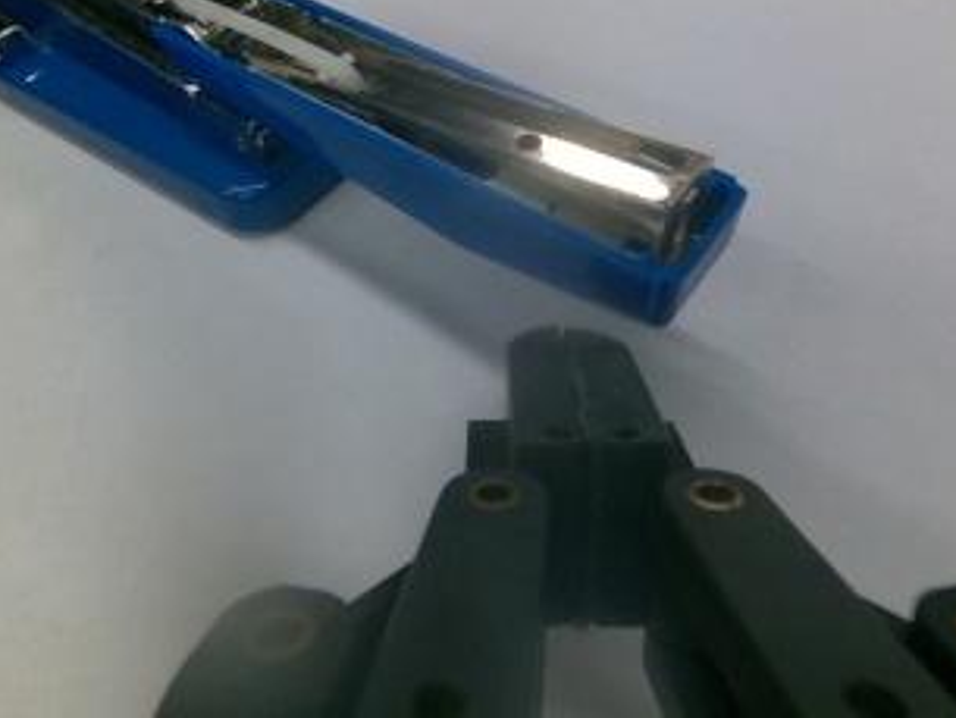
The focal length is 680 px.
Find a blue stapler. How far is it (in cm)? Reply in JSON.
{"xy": [249, 98], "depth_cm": 13.0}
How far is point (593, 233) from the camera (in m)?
0.10
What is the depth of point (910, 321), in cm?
13.1
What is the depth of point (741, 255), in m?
0.14
